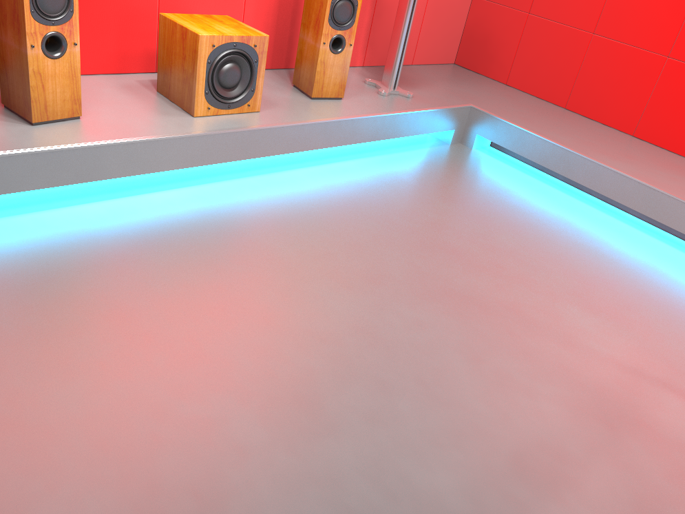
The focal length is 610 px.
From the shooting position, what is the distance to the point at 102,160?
233cm

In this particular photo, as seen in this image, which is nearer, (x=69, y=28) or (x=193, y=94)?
(x=69, y=28)

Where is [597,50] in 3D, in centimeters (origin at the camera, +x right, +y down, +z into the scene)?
(165, -133, 393)

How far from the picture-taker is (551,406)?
189cm

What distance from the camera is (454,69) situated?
4.57 meters

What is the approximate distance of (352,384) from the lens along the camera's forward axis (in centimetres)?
180

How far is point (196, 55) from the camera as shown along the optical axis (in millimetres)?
2587

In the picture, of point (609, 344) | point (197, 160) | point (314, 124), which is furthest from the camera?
point (314, 124)

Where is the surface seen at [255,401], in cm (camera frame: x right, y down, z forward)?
(-24, 39, 167)

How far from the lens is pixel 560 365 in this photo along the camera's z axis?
2.08m

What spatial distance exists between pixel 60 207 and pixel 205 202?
1.84 ft

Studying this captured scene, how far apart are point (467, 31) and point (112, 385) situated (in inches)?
155

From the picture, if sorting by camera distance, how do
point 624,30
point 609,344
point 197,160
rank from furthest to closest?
point 624,30, point 197,160, point 609,344

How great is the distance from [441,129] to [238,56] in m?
1.46

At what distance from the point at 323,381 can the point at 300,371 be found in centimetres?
7

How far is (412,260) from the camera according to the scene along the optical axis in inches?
98.4

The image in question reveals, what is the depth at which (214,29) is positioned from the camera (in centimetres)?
265

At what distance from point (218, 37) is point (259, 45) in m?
0.22

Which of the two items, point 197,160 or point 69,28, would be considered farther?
point 197,160

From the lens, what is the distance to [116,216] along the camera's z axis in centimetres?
236

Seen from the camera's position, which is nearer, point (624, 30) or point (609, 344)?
point (609, 344)

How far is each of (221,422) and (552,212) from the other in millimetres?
2264

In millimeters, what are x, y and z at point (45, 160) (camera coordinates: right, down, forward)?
(-1065, -344, 2187)
